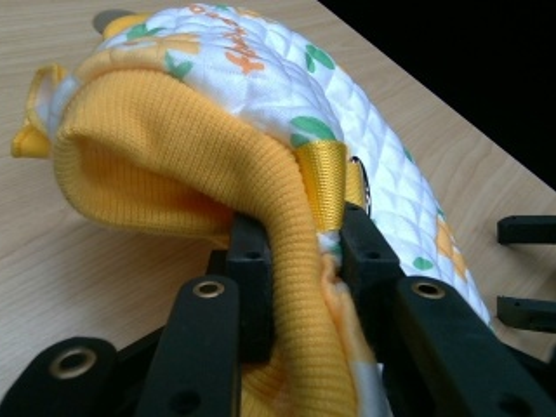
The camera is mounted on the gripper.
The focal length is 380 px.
Q: Find out if pixel (42, 195) is farther than 100mm from the camera
Return a boolean.
A: true
Q: Is it the quilted cloth at (264, 157) or pixel (119, 343) that's closer to the camera?
A: the quilted cloth at (264, 157)
Q: Is pixel (292, 143) nearer than 42mm to the camera or not? Return a boolean.
A: false
Q: Is pixel (353, 391) located more distant from the camera compared to pixel (143, 247)? Return a boolean.
A: false
Q: Can you see whether pixel (190, 84) or pixel (475, 225) is farther from the camera?
A: pixel (475, 225)
